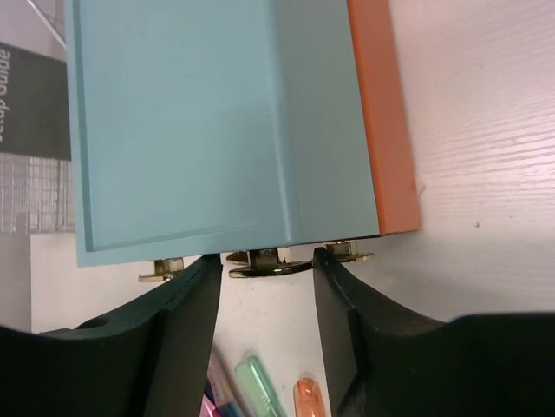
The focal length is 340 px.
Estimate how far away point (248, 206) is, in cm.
12.0
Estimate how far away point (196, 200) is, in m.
0.14
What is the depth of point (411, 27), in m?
0.23
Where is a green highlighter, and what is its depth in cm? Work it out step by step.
Location: (253, 378)
Edges: (247, 396), (271, 384)
Span in the image = sqrt((271 - 247)**2 + (396 - 384)**2) = 27 px
Physical span ~ 2.4 cm
Depth = focal length * physical span / span in the image = 340 * 2.4 / 27 = 30.2 cm
